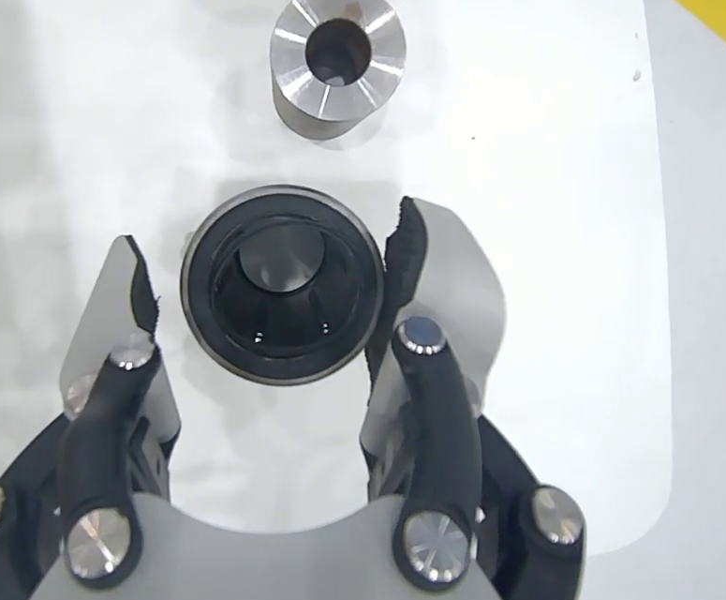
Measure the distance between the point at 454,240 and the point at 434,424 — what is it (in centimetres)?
4.3

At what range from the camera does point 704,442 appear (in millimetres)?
934

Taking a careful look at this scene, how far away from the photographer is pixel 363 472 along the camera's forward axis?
20.1 cm

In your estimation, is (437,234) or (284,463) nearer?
(437,234)

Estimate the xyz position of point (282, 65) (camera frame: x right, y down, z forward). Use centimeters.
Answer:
(-2.2, -6.3, 11.1)

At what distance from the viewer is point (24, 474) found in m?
0.072

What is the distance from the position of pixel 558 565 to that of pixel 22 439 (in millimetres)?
200

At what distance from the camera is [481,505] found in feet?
0.258

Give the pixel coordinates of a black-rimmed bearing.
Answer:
(279, 299)

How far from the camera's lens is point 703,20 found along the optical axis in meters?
0.758

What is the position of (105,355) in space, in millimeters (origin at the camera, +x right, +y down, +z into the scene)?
(-53, 12, 85)

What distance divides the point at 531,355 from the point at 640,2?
14.8cm

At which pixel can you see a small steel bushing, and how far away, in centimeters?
(336, 72), 11.5 centimeters

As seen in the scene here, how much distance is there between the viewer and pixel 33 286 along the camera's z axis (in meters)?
0.160

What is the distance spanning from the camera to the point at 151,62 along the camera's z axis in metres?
0.148

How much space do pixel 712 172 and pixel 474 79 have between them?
87.5 centimetres

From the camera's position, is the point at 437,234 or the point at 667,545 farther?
the point at 667,545

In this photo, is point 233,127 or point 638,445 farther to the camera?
point 638,445

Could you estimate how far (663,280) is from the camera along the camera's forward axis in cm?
20.2
